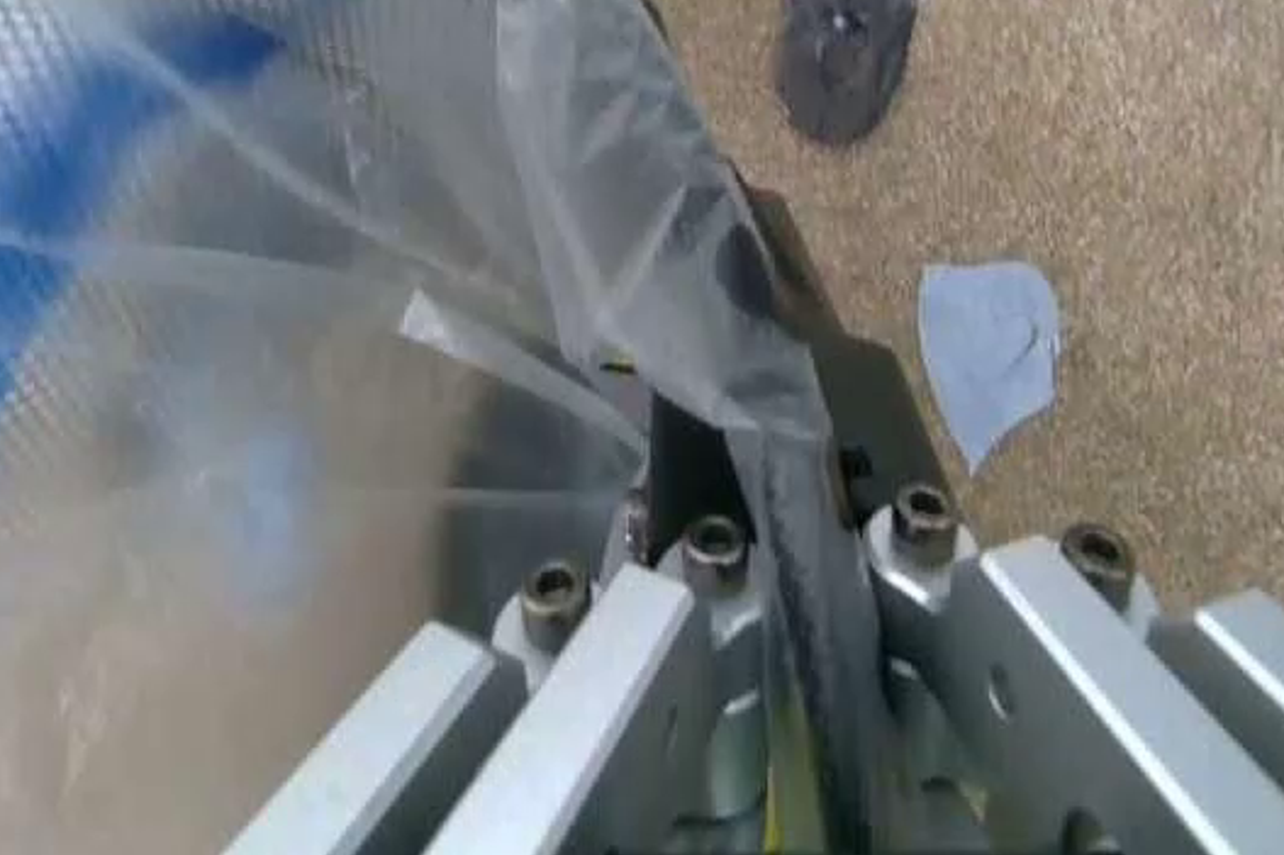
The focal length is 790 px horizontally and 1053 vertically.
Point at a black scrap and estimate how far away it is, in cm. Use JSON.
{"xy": [841, 52], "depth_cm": 33.1}
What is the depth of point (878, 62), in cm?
32.5
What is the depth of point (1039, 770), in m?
0.072
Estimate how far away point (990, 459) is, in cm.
29.4
